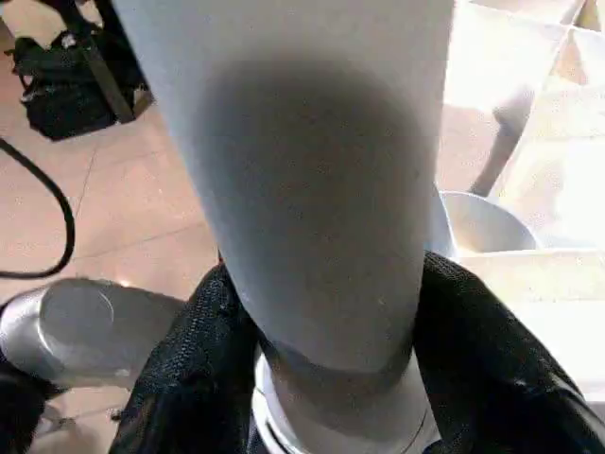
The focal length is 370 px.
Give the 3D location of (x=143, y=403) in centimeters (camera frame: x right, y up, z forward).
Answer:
(-2.7, -2.9, 6.3)

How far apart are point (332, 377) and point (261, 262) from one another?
3.7 centimetres

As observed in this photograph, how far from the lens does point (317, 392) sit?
3.55 inches

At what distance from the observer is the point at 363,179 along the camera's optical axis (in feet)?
0.167

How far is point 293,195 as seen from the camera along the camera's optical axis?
5.2 centimetres

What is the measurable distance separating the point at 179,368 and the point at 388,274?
1.62 inches

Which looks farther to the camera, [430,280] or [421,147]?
[430,280]

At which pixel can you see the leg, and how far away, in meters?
(312, 189), 0.052 meters

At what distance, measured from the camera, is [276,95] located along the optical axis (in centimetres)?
4.3

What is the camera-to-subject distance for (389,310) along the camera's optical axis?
73 mm

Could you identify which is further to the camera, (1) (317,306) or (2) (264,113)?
(1) (317,306)

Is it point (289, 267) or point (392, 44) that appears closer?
point (392, 44)

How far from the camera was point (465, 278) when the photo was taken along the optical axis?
3.16 inches

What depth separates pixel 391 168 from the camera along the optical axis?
0.169 ft

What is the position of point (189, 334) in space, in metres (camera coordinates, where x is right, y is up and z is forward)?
(-0.022, -0.020, 0.074)

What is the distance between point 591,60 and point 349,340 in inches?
14.18

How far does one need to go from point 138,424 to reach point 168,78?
53mm

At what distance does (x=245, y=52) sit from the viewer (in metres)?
0.041
